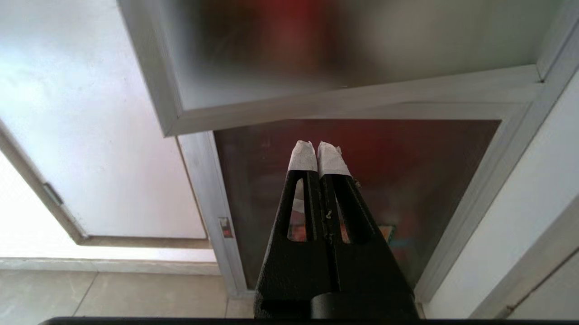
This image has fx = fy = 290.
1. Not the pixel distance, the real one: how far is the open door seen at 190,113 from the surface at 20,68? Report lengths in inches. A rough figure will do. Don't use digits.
twenty-seven inches
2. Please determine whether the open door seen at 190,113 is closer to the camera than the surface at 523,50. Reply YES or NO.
YES
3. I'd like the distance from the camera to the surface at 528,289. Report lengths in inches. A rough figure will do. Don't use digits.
twenty-three inches
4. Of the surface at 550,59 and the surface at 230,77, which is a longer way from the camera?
the surface at 550,59
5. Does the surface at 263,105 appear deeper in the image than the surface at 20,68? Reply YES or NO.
NO
